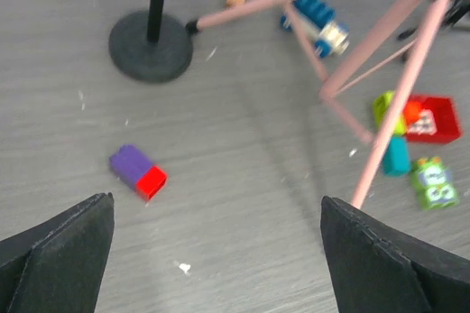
Where should a text box go to avoid covering the purple-and-red toy brick at (133,167), left or right?
=> Right.
After a horizontal flip of this photo, the gripper would be on which side of the purple-and-red toy brick at (133,167): left or right?
=> Left.
